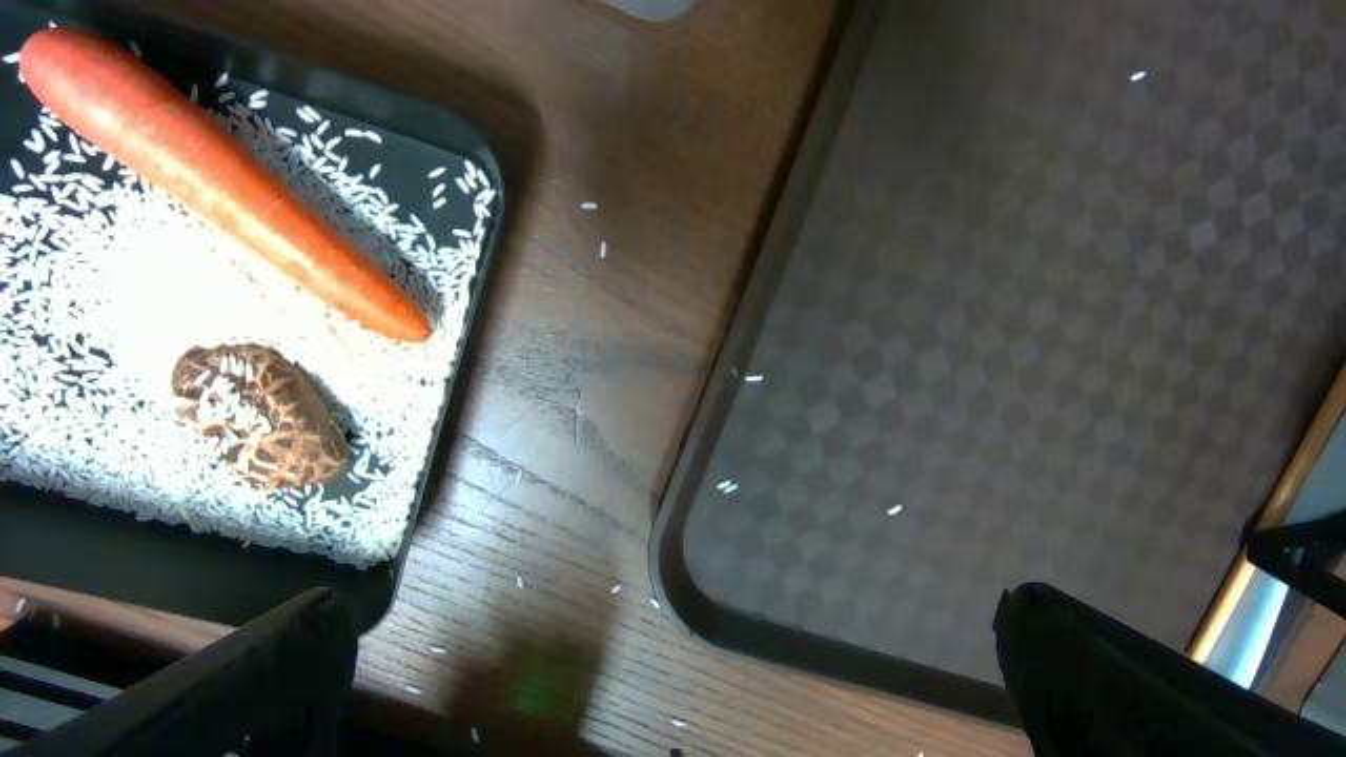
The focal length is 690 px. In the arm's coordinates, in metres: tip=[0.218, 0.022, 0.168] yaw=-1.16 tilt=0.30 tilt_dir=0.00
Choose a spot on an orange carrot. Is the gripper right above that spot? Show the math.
Orange carrot: pixel (118, 104)
Spot straight below the gripper: (620, 382)
Error right in the image ~ -0.155 m
Error up in the image ~ 0.093 m
Image right, in the arm's axes = (cos(yaw), sin(yaw)) = (cos(-1.16), sin(-1.16)) = (0.399, -0.917)
Image up, in the arm's axes = (-sin(yaw), cos(yaw)) = (0.917, 0.399)
Move = error right * image right + error up * image up = -0.155 * (0.399, -0.917) + 0.093 * (0.917, 0.399) = (0.023, 0.179) m
Target = tip + move = (0.218, 0.022) + (0.023, 0.179) = (0.241, 0.201) m
Length of the move = sqrt(0.023**2 + 0.179**2) = 0.180 m
Lined up (within 0.02 m)? 0.180 >= 0.02, so no
